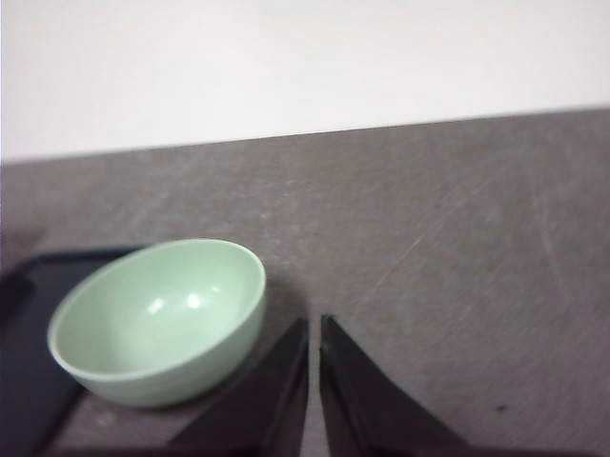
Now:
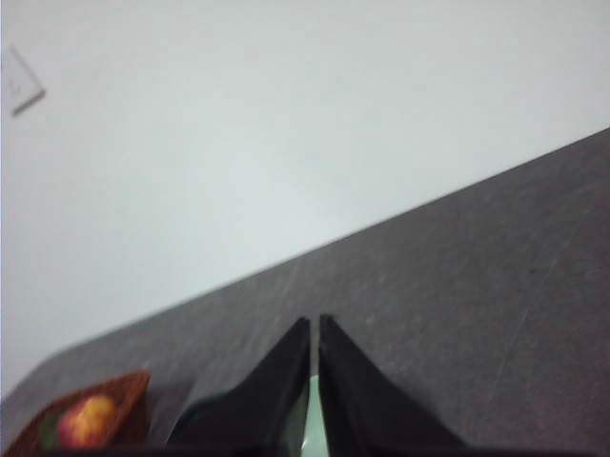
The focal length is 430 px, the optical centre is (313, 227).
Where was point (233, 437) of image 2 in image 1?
on the gripper
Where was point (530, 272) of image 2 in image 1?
[435, 207]
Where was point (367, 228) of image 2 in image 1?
[288, 138]
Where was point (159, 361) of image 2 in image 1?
[11, 206]
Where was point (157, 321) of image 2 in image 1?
[22, 169]
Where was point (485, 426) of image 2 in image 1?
[352, 323]
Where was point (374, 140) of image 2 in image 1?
[324, 42]
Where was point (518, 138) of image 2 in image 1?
[462, 91]
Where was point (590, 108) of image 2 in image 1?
[534, 83]
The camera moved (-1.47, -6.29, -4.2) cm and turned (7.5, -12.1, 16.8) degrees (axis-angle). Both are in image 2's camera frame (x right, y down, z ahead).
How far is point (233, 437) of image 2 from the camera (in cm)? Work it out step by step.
Match in image 1: it moves with the camera, so can't triangulate
Depth ≈ 6.8 cm
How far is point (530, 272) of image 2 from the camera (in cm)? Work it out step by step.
Match in image 1: (435, 207)
Lens distortion: small
Corrected for the turn = (435, 207) rotated by (-7.5, 12.1, -16.8) degrees = (535, 212)
Shift in y = 212 - 272 = -60 px
Pixels from centre = 212 - 227 = -15 px
Depth = (focal length × move down - pixels from centre × move ahead) / shift = (430 × (-6.29) - (-15) × (-4.2)) / (-60) = (-2704.7 - 63) / (-60) = -2767.7 / (-60) = 46.1 cm
